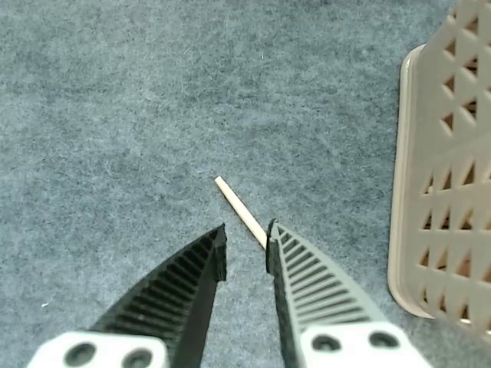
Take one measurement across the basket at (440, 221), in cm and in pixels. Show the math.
True size: about 12.1 cm
Opposite edges: (439, 28), (439, 317)
Size in pixels = 317 - 28 = 289 px
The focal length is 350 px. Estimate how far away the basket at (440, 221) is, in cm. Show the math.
Distance from the camera = focal length * true size / size in pixels = 350 * 12.1 / 289 = 14.7 cm
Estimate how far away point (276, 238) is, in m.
0.12
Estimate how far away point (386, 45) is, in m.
0.19
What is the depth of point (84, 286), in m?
0.19
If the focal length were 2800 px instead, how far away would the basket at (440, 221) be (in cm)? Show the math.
Distance from the camera = focal length * true size / size in pixels = 2800 * 12.1 / 289 = 117.2 cm
